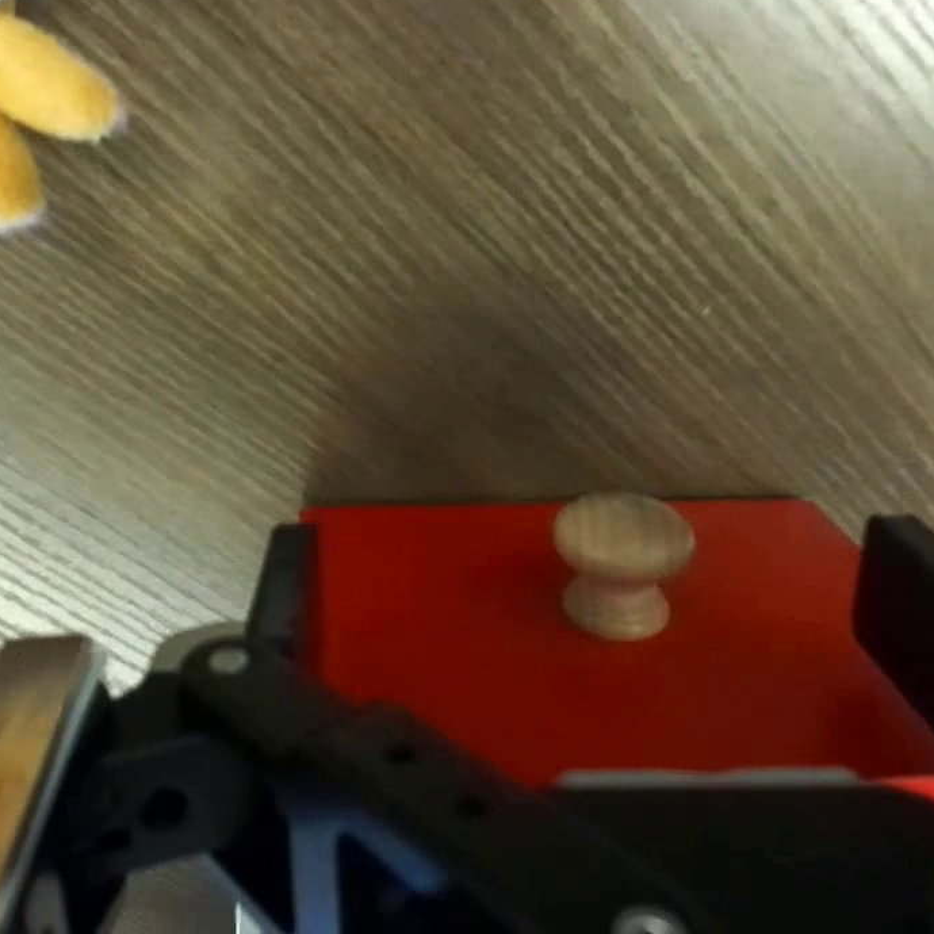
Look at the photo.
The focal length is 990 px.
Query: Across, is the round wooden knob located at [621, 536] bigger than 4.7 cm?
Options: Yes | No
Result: No
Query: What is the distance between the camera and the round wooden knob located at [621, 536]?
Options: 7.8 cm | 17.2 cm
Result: 17.2 cm
